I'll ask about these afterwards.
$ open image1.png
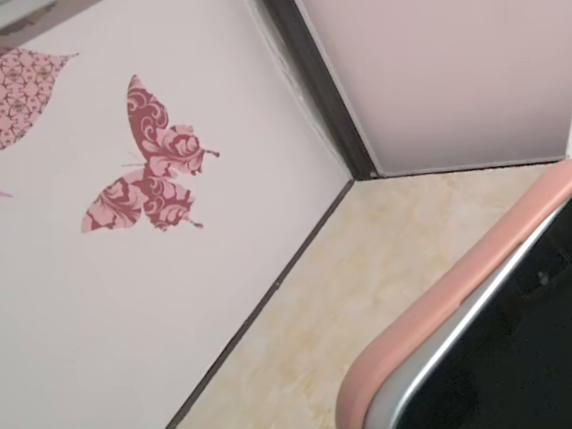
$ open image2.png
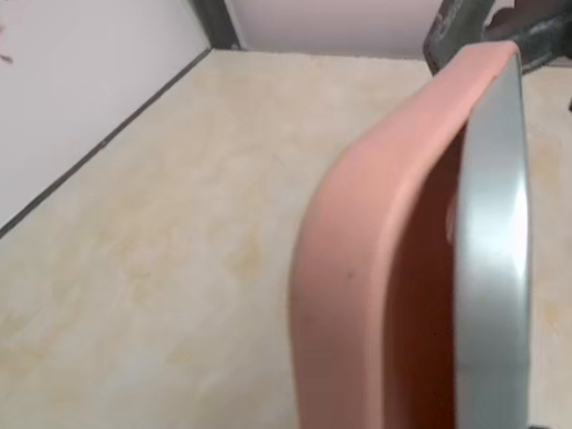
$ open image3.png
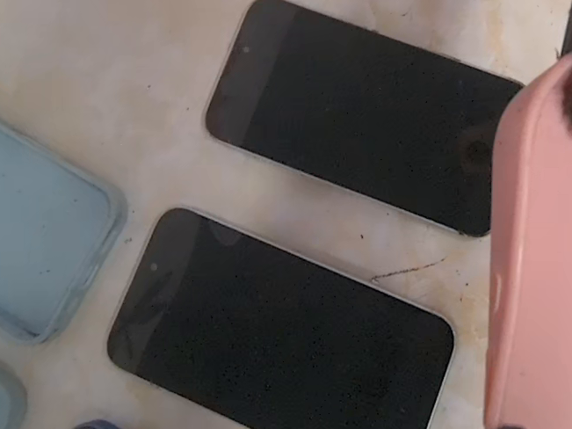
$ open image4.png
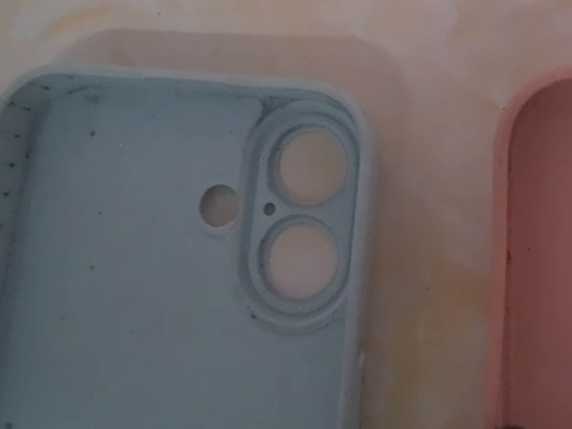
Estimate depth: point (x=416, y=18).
~123 mm.
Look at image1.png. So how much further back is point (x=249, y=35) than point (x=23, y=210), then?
~190 mm.
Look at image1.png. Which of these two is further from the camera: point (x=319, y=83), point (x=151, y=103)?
Point (x=319, y=83).
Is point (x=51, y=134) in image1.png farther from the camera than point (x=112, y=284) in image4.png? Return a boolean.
True
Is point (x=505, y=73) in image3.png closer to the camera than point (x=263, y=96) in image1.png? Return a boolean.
True
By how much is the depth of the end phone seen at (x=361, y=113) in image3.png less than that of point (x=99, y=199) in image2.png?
431 mm.
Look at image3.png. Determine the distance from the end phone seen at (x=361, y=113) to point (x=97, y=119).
~135 mm.
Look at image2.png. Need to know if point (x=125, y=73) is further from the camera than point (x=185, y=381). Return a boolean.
True
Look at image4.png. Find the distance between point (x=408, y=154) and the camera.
~123 mm.
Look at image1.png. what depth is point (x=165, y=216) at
~809 mm.
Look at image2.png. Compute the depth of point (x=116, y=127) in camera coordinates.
~850 mm.
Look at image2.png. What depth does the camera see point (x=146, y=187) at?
~701 mm.
